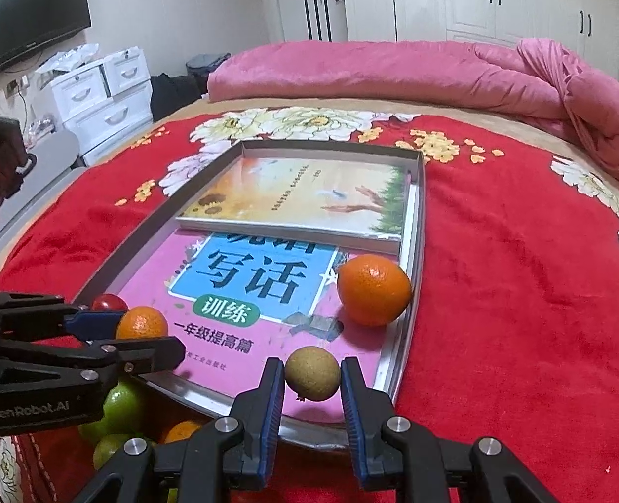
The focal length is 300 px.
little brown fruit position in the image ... (313, 372)
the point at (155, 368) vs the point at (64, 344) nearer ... The point at (155, 368).
